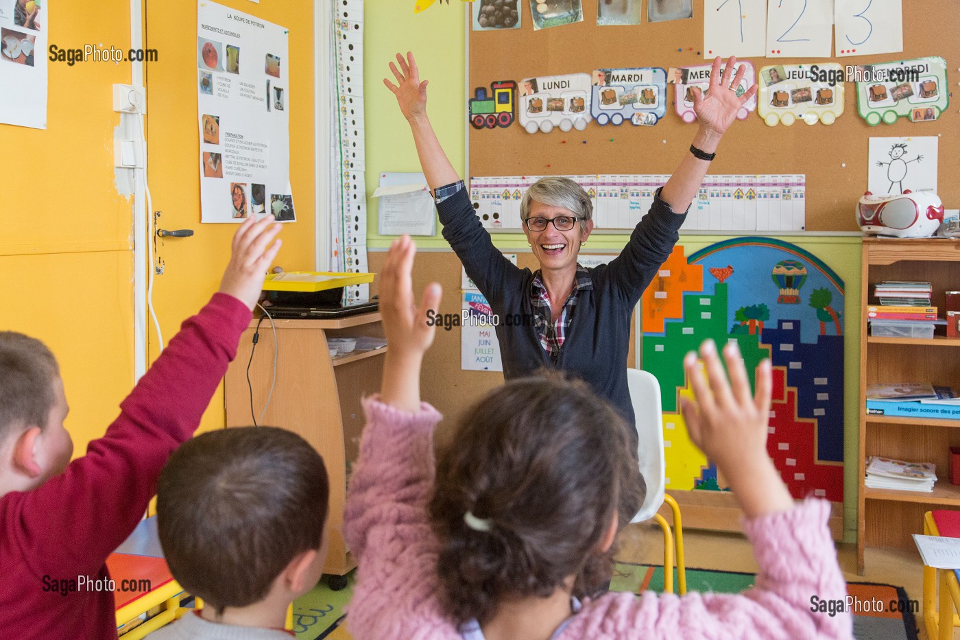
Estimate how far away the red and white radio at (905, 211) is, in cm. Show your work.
Edge pixels: (856, 214), (943, 214)
True size ≈ 31.0 cm
Size in pixels = 943 - 856 = 87 px
Focal length ≈ 830 px
Depth = focal length * true size / size in pixels = 830 * 31.0 / 87 = 295.7 cm
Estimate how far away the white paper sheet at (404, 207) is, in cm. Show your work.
Edge pixels: (372, 196), (432, 197)
True size ≈ 26.9 cm
Size in pixels = sqrt((432 - 372)^2 + (197 - 196)^2) = 60 px
Depth = focal length * true size / size in pixels = 830 * 26.9 / 60 = 372.1 cm
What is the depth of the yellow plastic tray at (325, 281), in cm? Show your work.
Edge pixels: (263, 283), (373, 280)
True size ≈ 39.0 cm
Size in pixels = sqrt((373 - 263)^2 + (283 - 280)^2) = 110 px
Depth = focal length * true size / size in pixels = 830 * 39.0 / 110 = 294.3 cm
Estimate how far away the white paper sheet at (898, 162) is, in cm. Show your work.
Edge pixels: (867, 165), (937, 165)
True size ≈ 26.7 cm
Size in pixels = 937 - 867 = 70 px
Depth = focal length * true size / size in pixels = 830 * 26.7 / 70 = 316.6 cm
